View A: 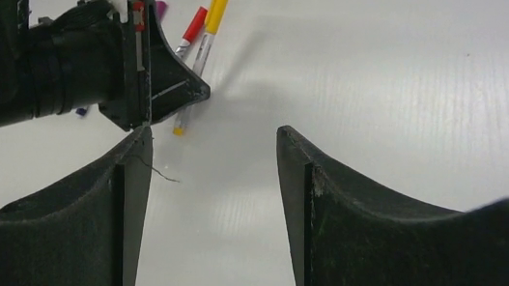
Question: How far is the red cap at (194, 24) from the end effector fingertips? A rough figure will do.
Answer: 26 cm.

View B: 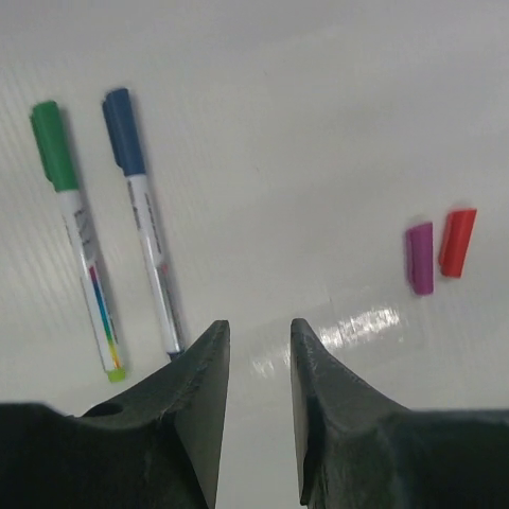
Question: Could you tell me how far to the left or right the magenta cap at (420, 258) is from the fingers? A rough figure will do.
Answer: Right by 9 cm.

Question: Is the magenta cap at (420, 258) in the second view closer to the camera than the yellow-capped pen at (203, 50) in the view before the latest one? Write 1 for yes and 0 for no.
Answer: 1

